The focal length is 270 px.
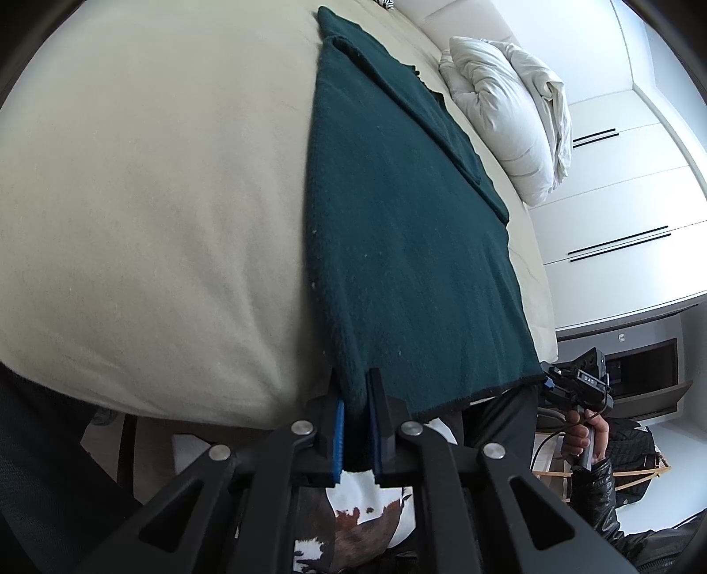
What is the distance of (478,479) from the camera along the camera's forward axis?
0.192 ft

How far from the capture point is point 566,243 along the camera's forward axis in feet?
4.903

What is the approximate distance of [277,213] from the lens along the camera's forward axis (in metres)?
0.115

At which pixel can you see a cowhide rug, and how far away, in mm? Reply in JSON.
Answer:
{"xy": [367, 508], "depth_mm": 179}

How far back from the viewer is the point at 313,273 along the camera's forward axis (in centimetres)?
12.3

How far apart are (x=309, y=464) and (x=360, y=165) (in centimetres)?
16.9

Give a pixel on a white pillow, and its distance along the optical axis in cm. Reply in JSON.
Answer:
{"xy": [508, 115], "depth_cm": 54.3}

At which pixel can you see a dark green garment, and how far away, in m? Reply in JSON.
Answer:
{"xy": [398, 212], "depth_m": 0.183}

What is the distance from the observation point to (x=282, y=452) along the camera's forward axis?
0.211 feet

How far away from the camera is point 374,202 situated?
0.164 metres

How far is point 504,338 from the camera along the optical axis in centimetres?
30.9

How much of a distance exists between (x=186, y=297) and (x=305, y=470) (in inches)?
2.74

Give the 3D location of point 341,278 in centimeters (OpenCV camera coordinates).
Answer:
(-0.6, -1.3, 12.8)

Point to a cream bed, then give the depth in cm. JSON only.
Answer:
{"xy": [155, 199], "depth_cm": 7.4}

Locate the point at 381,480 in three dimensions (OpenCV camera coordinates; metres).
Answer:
(0.008, 0.049, 0.064)

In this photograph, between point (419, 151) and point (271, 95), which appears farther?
point (419, 151)

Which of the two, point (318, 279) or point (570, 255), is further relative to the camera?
point (570, 255)

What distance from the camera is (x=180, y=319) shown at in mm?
81

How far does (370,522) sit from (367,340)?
176 mm

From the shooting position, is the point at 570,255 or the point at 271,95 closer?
the point at 271,95

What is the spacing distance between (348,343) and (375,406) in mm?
31
